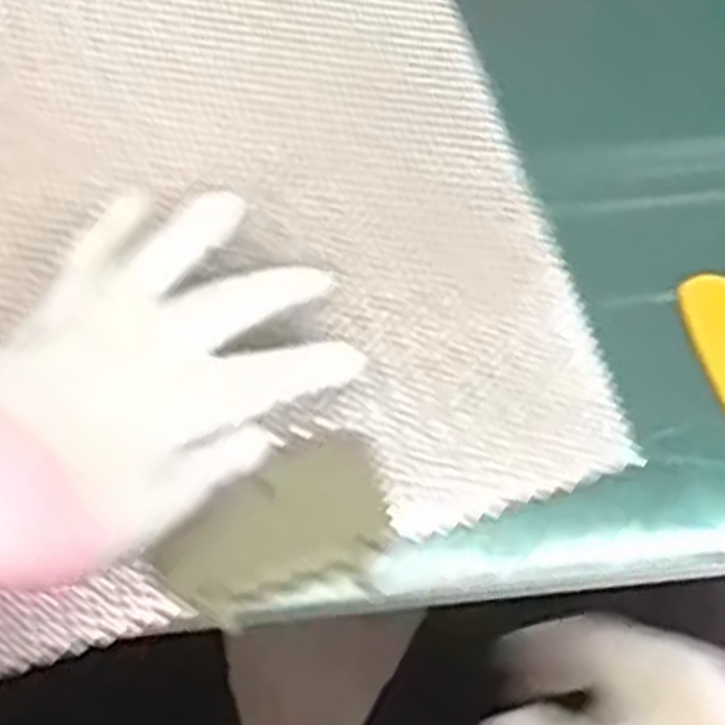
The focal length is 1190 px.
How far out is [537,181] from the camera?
1.050 metres

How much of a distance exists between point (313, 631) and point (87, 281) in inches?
27.65

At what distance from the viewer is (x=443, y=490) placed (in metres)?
0.454

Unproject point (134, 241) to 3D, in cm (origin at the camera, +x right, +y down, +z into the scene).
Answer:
(-8.3, -4.4, 45.7)

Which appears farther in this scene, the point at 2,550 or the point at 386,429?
the point at 386,429

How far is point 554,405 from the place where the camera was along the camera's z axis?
46.5 cm

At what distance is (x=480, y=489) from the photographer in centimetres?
45.3

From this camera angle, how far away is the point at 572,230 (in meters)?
1.070

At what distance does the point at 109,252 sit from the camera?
0.455 metres

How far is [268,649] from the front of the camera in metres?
1.097

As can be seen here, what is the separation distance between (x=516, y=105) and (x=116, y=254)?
62.3 cm

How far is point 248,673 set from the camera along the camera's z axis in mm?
1093

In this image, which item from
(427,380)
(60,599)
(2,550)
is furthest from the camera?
(427,380)

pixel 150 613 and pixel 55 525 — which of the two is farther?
pixel 150 613

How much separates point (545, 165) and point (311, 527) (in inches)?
26.20

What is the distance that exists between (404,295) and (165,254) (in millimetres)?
95

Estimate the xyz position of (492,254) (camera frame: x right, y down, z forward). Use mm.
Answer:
(54, -44, 491)

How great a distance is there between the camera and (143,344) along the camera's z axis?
1.424ft

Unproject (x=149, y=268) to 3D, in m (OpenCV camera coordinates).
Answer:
(-0.077, -0.034, 0.451)

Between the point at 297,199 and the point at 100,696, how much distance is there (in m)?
0.359

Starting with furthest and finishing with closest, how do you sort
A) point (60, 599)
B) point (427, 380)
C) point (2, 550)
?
point (427, 380) > point (60, 599) > point (2, 550)

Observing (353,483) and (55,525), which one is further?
(353,483)

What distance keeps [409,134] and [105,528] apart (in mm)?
221
